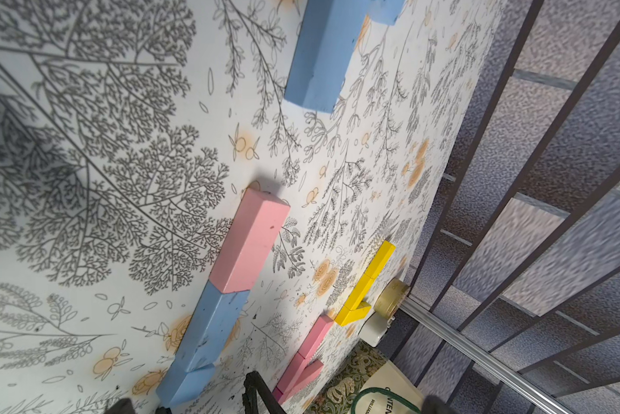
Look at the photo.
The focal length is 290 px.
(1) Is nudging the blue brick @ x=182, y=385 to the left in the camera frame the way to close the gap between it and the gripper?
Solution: No
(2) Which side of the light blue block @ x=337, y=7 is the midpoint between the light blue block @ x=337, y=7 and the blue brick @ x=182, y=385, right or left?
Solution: Left
